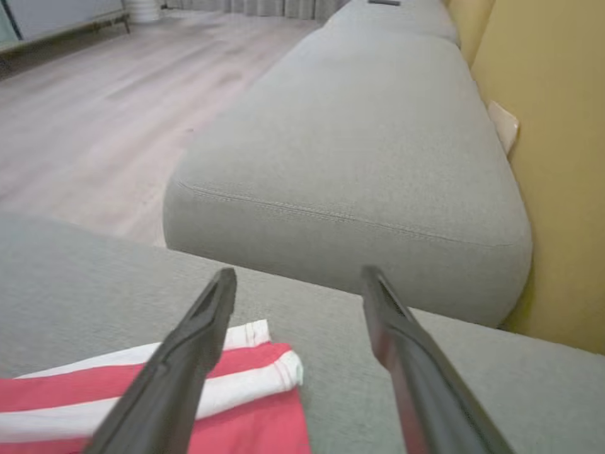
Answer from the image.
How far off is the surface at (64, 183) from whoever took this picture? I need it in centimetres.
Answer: 101.5 cm
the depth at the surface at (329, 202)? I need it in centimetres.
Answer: 43.2 cm
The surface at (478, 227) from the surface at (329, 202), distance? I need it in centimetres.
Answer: 20.0 cm
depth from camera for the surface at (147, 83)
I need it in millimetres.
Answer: 1711 mm
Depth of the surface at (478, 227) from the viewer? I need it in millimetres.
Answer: 417 mm
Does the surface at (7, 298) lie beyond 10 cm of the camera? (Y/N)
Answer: Y
